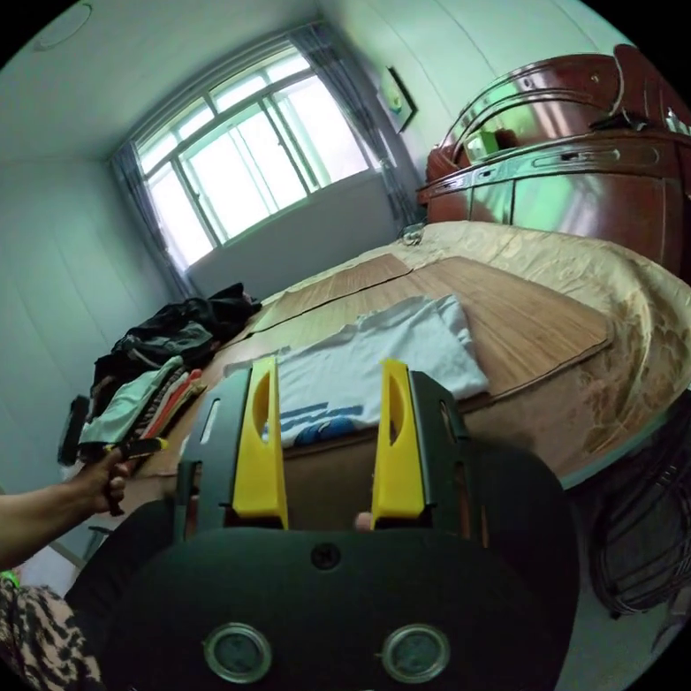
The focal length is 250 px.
Pixel <331, 369> closer than 1.1 feet to the lens? Answer in JSON.
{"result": false}
Estimate how far pixel <307, 184> lies from pixel <492, 382> in the physical scene. (Unit: feet) Answer in JSON.
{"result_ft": 8.4}
please estimate depth for pixel <167, 239>
(Unit: feet) Answer in JSON.
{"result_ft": 7.5}
How far away from the viewer does pixel <170, 300> sit in feet? Answer in JSON.
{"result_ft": 8.0}
Are the camera and pixel <295, 248> separated by more than 10 feet? Answer in JSON.
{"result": false}
Work out how far pixel <492, 382> is from the camera's viewpoint. (Unit: feet) Answer in JSON.
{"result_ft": 1.0}
How far from the camera would you say pixel <307, 184> is in feet? Answer in JSON.
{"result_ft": 7.1}
From the camera, how far is pixel <124, 382> in feet? Answer in JSON.
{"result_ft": 2.8}
